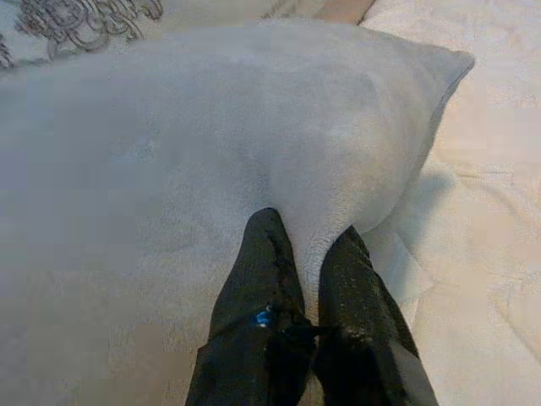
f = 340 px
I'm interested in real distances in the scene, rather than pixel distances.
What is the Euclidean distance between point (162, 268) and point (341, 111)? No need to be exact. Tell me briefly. Best guess: 0.07 m.
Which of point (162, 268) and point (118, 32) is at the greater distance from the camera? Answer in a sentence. Point (118, 32) is the more distant one.
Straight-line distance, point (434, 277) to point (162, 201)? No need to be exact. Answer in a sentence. I'd say 0.22 m.
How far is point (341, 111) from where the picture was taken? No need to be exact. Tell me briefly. Looks like 0.10 m.
